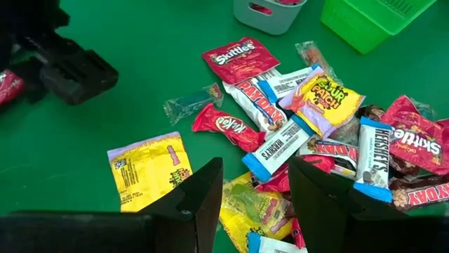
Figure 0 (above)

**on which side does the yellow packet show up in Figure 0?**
left

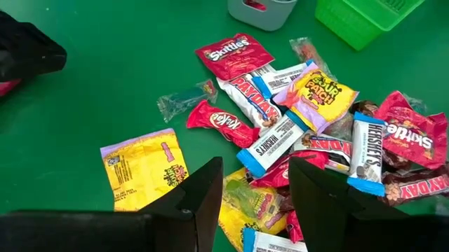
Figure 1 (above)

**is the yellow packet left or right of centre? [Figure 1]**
left

